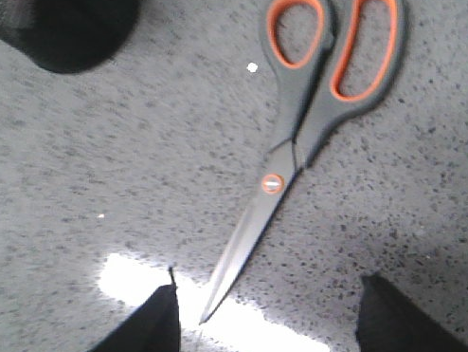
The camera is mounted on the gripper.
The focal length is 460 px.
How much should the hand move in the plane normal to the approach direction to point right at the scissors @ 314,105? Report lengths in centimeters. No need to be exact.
The gripper should go 2 centimeters to the right and 3 centimeters up.
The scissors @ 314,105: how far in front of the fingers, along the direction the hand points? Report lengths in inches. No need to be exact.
6 inches from the fingertips.
